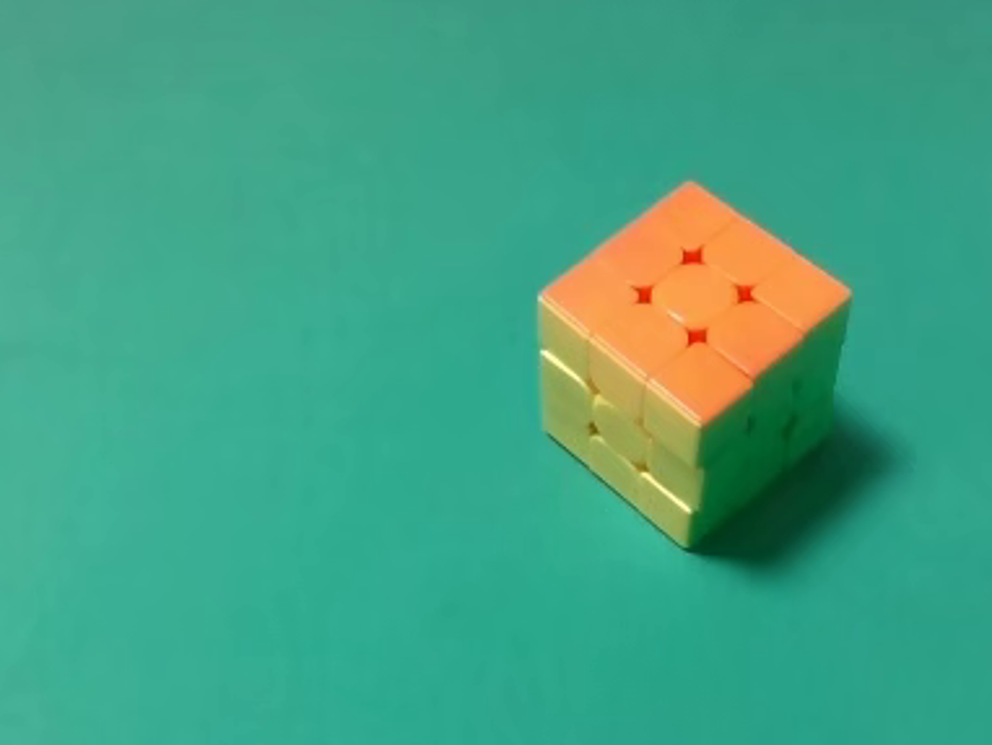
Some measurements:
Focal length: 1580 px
Query: Check whether the width of the cube near (692, 343) is under 10 centimetres.
(A) Yes
(B) No
Result: (A) Yes
Query: How far is the cube near (692, 343) from where the picture was taken?
(A) 25.4 centimetres
(B) 11.2 centimetres
(C) 16.8 centimetres
(D) 38.4 centimetres
Result: (D) 38.4 centimetres
